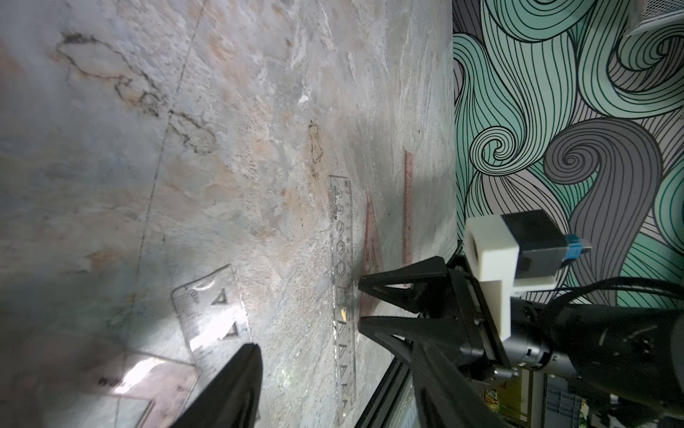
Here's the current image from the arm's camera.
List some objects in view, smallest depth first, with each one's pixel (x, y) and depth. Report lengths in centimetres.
- clear plastic stencil ruler: [211, 312], 12.3 cm
- clear plastic stencil ruler: [340, 191], 20.9 cm

